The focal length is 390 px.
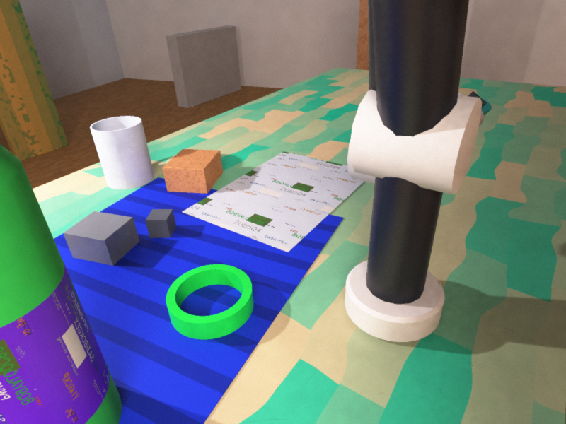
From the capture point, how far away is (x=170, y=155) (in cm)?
85.5

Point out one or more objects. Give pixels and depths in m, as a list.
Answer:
- box (193,171): 0.669 m
- mug (123,152): 0.685 m

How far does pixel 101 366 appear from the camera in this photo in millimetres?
309

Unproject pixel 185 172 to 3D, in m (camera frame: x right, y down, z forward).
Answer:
(-0.170, -0.068, 0.674)

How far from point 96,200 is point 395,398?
1.906 ft

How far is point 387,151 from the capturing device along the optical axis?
1.020ft

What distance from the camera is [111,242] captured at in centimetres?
51.2

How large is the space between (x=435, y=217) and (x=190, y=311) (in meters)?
0.28

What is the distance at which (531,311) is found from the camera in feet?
1.39

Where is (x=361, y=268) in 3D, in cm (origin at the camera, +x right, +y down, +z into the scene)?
(9.0, 6.5, 44.4)

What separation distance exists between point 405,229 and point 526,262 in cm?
25.4

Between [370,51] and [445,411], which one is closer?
[370,51]

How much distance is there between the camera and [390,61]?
0.865 feet

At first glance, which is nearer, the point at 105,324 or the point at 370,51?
the point at 370,51

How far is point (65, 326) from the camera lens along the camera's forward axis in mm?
261

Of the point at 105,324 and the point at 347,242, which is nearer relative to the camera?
the point at 105,324

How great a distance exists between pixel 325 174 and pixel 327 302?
1.117 feet

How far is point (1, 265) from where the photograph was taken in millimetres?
214
